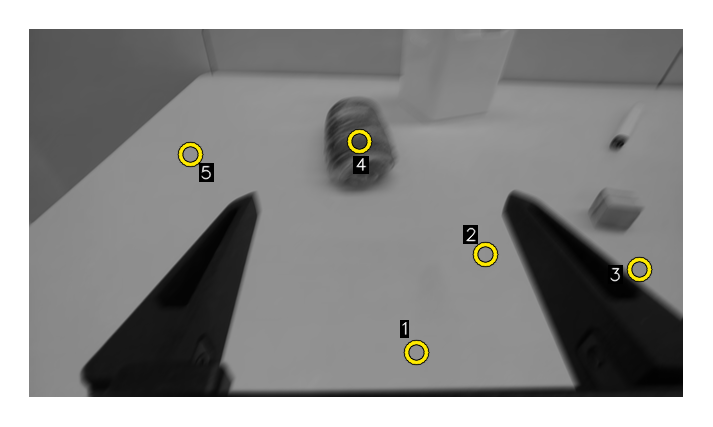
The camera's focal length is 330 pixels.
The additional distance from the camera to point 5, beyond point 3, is 11.8 cm.
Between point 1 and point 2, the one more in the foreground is point 1.
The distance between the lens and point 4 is 32.2 cm.
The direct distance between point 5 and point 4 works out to 20.3 cm.
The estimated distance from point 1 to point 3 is 20.0 cm.
